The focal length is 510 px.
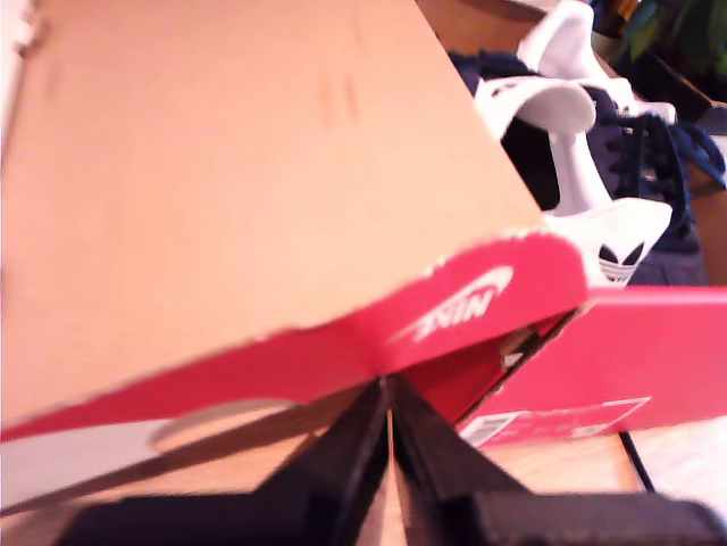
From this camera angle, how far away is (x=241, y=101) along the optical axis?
219 mm

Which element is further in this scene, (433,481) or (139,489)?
(139,489)

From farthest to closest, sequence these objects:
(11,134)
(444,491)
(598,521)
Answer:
1. (11,134)
2. (444,491)
3. (598,521)

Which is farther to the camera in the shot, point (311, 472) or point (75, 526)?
point (311, 472)

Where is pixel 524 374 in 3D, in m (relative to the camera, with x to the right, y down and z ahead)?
(0.047, 0.029, 0.163)

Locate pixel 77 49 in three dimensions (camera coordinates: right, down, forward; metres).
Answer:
(-0.161, -0.126, 0.277)

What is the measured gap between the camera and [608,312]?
14.1cm

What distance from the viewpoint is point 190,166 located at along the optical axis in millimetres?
205

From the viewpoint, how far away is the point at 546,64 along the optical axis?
0.37 meters

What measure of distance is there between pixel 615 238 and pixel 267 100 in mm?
180

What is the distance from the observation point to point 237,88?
8.85 inches

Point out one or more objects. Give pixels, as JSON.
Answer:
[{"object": "red lid", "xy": [342, 330]}]

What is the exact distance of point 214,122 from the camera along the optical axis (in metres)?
0.22

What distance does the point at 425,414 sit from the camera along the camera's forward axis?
10.7 cm

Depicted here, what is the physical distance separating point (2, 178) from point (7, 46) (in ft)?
0.32

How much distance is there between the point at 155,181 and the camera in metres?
0.20

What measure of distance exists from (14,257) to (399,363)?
164 mm

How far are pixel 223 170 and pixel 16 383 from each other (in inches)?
3.98
